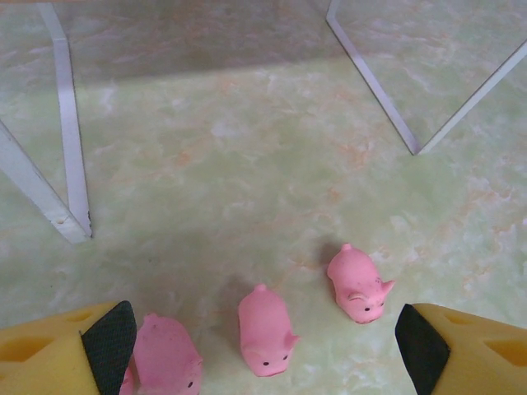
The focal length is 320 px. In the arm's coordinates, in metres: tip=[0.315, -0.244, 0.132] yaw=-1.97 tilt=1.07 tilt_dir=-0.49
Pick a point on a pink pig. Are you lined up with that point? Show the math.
Pink pig: pixel (361, 291)
Spot straight below the gripper: (232, 346)
Offset right in the picture ≈ 0.074 m
Offset up in the picture ≈ 0.031 m
Picture right, in the arm's axes = (cos(yaw), sin(yaw)) = (cos(-1.97), sin(-1.97)) = (-0.389, -0.921)
Picture up, in the arm's axes = (-sin(yaw), cos(yaw)) = (0.921, -0.389)
Move = offset right × picture right + offset up × picture up = 0.074 × (-0.389, -0.921) + 0.031 × (0.921, -0.389) = (0.000, -0.080) m
Target = tip + move = (0.315, -0.244) + (0.000, -0.080) = (0.315, -0.324) m
Distance to move = √(0.000² + (-0.080)²) = 0.080 m
Lined up (within 0.02 m)? 0.080 ≥ 0.02, so no
